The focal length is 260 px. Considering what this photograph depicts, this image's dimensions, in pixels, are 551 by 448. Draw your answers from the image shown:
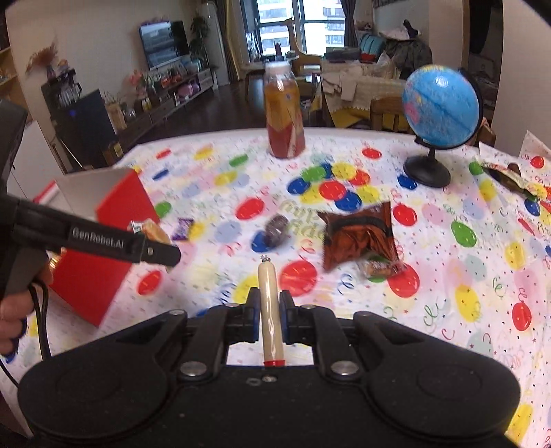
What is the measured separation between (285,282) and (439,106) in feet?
1.060

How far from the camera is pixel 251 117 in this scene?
268.1cm

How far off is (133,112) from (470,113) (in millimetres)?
3059

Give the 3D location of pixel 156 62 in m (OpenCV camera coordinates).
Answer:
(-1.597, -2.426, 2.757)

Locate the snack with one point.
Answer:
(152,230)

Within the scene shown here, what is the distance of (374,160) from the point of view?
17.57 inches

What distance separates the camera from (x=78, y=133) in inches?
64.25

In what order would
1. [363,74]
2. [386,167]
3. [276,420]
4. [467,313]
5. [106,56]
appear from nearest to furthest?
[276,420]
[467,313]
[386,167]
[363,74]
[106,56]

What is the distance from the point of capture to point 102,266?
0.282 meters

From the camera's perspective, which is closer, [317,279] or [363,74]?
[317,279]

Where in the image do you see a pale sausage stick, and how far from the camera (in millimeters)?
(270,310), 125 millimeters

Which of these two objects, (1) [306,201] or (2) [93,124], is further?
(2) [93,124]

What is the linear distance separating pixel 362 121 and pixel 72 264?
6.795ft

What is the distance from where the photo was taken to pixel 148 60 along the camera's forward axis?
260.1cm

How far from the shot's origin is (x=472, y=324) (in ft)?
0.687

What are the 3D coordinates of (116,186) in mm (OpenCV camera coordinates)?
(-209, -67, 301)

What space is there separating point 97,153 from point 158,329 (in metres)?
2.539

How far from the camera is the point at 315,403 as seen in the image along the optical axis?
0.046m

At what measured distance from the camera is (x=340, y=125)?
183.9 cm
